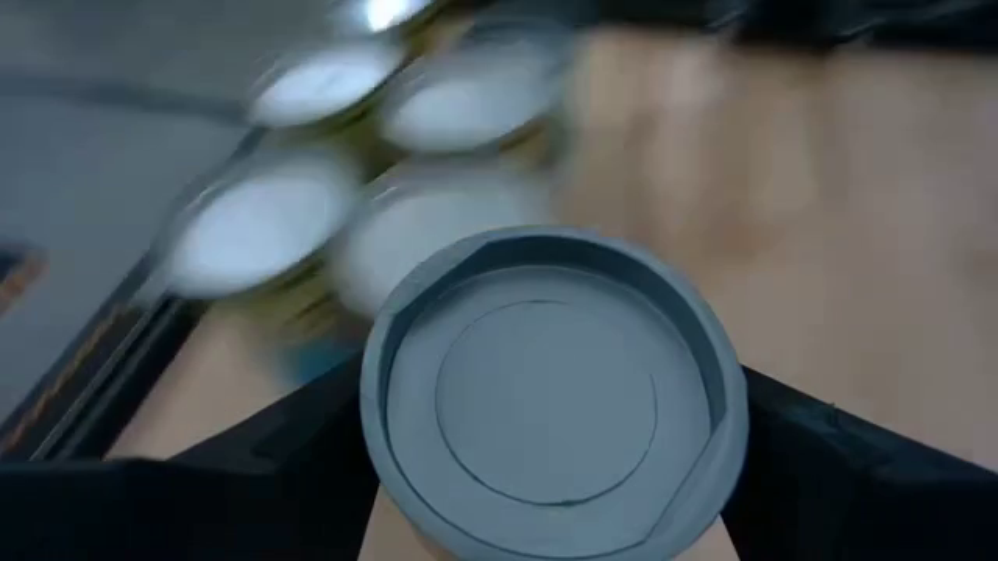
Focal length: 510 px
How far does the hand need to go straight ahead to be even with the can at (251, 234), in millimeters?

70

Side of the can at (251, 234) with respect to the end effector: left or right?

left

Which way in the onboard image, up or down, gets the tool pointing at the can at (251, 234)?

up

